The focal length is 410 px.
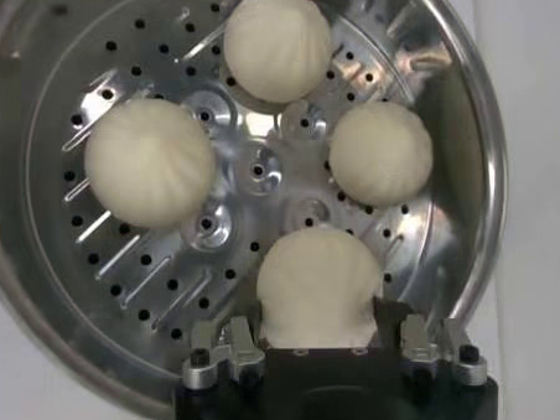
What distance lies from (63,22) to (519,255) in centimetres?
52.8

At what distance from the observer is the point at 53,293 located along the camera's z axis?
0.231m

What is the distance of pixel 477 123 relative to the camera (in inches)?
10.33

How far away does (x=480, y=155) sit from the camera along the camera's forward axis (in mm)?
258

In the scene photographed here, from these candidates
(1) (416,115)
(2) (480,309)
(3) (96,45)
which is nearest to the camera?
(3) (96,45)

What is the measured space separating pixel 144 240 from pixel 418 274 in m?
0.189

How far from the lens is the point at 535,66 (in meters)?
0.542

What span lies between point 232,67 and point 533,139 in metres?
0.453

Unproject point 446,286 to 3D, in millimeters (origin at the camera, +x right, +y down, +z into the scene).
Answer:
(110, 51, 262)

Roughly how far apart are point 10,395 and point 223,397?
322 mm

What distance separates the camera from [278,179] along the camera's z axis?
11.27 inches

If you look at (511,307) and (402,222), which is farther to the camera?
(511,307)

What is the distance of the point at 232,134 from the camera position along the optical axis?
0.285 m

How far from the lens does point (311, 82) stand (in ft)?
0.857

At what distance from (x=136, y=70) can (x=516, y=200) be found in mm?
469

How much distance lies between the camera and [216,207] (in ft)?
0.905

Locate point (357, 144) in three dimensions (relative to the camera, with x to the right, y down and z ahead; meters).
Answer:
(0.050, -0.042, 0.261)

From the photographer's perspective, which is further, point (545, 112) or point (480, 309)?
point (545, 112)

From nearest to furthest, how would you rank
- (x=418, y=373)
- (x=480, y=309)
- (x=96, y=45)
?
(x=418, y=373), (x=96, y=45), (x=480, y=309)

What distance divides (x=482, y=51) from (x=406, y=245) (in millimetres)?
377

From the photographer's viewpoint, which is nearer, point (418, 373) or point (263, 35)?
point (418, 373)

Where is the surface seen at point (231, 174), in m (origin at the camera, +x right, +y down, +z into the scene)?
(-0.033, -0.024, 0.281)

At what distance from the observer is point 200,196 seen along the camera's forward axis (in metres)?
0.243
